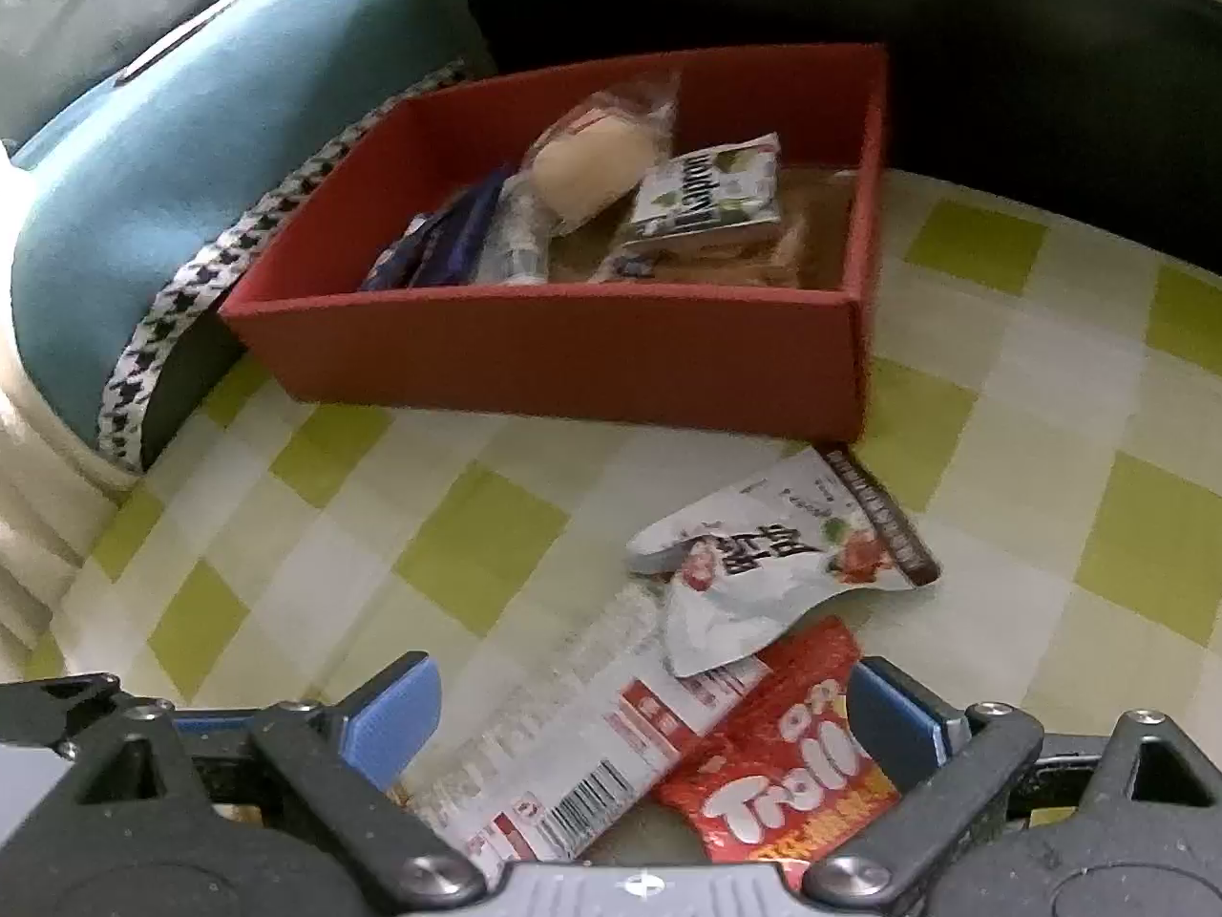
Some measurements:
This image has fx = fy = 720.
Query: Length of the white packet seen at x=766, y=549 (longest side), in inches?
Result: 3.2 inches
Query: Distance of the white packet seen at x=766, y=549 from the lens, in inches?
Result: 8.7 inches
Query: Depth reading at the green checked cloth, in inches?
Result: 8.3 inches
